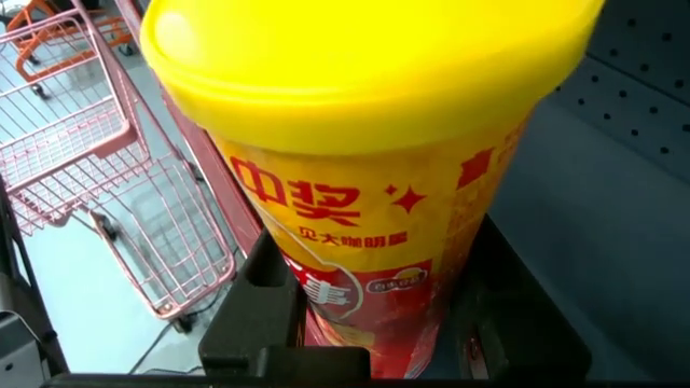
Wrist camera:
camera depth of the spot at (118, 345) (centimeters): 114
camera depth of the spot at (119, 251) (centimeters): 134
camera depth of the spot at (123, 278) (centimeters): 128
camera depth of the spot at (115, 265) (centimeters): 131
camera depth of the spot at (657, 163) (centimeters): 29
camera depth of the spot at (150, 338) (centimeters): 114
